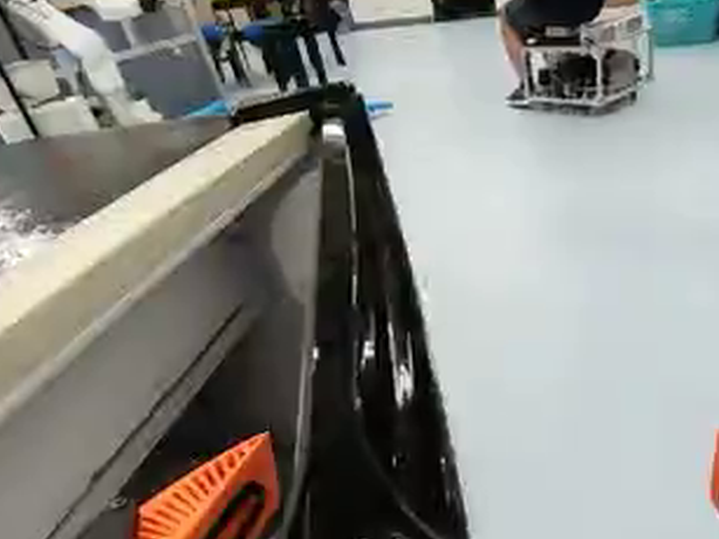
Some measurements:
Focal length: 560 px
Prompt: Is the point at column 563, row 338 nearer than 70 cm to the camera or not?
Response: No.

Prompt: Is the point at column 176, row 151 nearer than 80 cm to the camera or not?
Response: Yes.

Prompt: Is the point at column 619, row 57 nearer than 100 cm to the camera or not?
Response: No.

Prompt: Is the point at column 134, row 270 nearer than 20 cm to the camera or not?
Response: No.

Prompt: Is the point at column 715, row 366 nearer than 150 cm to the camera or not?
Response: Yes.

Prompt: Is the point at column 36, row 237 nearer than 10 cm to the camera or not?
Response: No.

